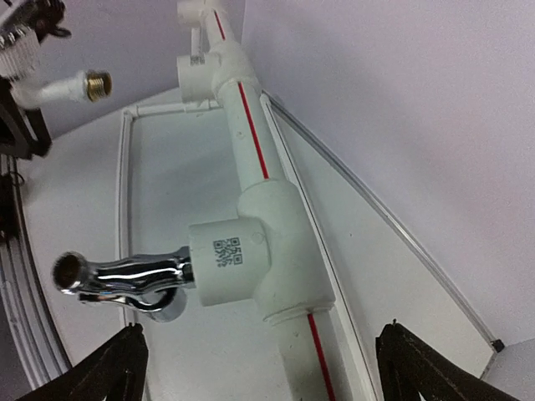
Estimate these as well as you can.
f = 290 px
Query: Which way does the silver faucet slide in the picture if it's pulled toward the white fitting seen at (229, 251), left or right?
Result: Right.
Query: Were the silver faucet dragged directly toward the gripper, would it drift left or right in this view?
Result: Right.
